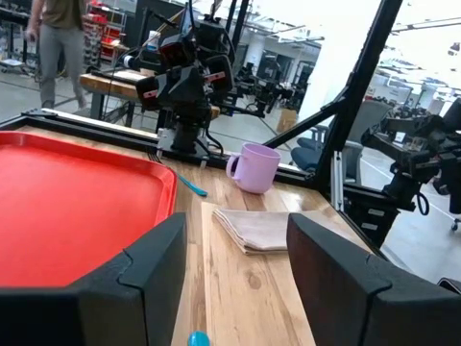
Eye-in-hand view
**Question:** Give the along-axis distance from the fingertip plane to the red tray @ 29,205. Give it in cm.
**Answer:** 28.4 centimetres ahead.

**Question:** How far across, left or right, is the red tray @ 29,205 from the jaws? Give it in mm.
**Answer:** That's 261 millimetres to the left.

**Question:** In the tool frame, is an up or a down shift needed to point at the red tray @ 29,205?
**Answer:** Move down.

